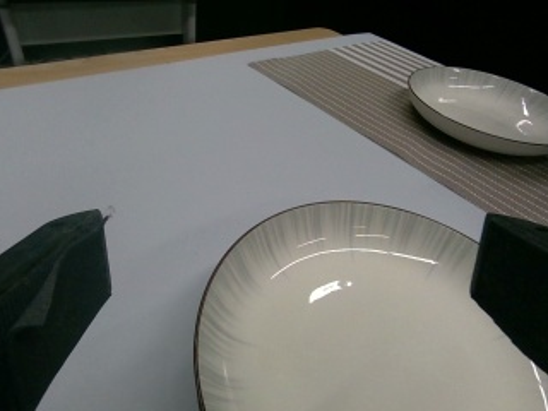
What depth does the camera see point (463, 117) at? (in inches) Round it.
around 18 inches
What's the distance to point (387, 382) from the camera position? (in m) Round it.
around 0.19 metres
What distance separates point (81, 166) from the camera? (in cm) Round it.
around 28 centimetres
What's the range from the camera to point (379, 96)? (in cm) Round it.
around 46 centimetres
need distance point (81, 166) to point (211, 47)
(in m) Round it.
around 0.34 metres
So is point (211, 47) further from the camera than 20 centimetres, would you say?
yes
